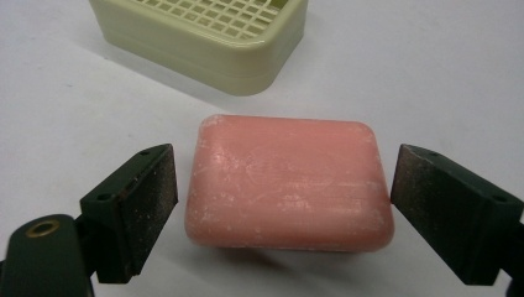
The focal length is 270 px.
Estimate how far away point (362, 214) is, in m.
0.09
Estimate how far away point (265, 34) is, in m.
0.14
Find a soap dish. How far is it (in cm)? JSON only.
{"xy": [224, 41], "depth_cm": 13.2}
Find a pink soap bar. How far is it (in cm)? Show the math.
Location: (288, 189)
Edges: (190, 180), (385, 186)
Span in pixels = √((385 - 190)² + (186 - 180)²) = 195 px
Real span ≈ 6.2 cm
Distance from the camera = focal length · real span / span in pixels = 270 · 6.2 / 195 = 8.6 cm
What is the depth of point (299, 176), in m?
0.09
